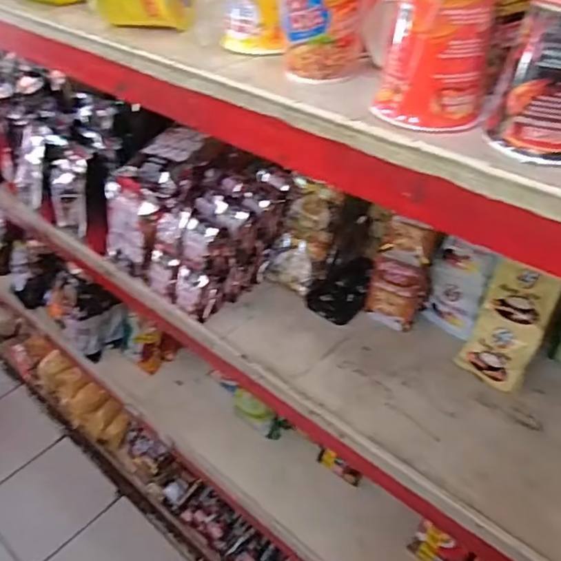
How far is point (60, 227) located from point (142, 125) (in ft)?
1.01

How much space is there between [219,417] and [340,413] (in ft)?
1.69

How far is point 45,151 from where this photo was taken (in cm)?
98.6

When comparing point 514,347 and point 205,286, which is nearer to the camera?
point 514,347

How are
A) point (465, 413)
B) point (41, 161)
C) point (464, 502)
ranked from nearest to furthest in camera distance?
point (464, 502)
point (465, 413)
point (41, 161)

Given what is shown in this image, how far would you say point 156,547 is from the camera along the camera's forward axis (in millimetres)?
1648

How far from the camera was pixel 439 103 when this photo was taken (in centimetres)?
46.2

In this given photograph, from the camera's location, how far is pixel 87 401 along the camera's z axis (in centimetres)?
167.9

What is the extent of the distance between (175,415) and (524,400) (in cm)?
72.3

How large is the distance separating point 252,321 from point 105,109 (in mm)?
577

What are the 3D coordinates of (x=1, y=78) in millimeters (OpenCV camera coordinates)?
(-625, -451, 1222)

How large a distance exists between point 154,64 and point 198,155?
0.907 ft

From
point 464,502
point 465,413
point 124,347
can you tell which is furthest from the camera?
point 124,347

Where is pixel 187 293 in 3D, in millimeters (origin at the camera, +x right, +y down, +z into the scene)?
(-146, 21, 851)

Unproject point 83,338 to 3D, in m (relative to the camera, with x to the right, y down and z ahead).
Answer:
(-0.471, 0.138, 1.307)

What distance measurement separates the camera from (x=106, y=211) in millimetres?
939

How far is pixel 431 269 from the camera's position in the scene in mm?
844

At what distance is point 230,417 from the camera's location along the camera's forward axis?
118.1 centimetres

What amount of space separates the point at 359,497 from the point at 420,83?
32.73 inches

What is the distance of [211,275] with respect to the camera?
2.739 ft

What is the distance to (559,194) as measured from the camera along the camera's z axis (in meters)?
0.38

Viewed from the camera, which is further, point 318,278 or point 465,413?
point 318,278

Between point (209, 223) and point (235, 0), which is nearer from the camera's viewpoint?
point (235, 0)
